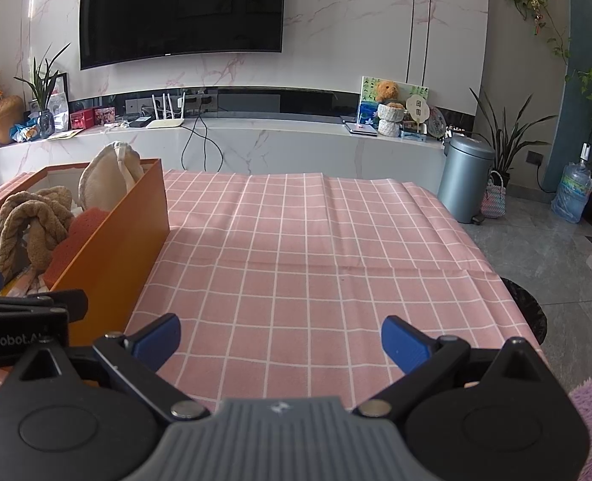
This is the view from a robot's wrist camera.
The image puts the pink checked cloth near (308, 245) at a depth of 0.44m.
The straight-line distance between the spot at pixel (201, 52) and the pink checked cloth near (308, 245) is 1.41m.
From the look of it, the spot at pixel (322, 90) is 1.56m from the camera.
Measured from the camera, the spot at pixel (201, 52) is 1.35m away.
